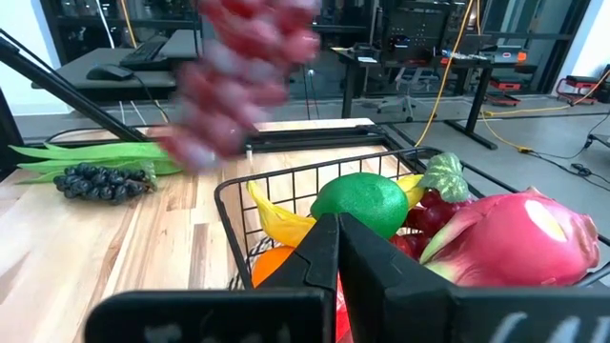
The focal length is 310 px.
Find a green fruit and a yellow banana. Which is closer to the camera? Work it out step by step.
Green fruit: pixel (363, 194), depth ≈ 25.1 cm
Yellow banana: pixel (412, 180), depth ≈ 32.7 cm
Depths: 25.1 < 32.7
Answer: green fruit
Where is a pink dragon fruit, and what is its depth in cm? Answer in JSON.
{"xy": [513, 241], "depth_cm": 21.8}
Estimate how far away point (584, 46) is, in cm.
374.8
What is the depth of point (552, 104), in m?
3.960
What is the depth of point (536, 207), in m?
0.237
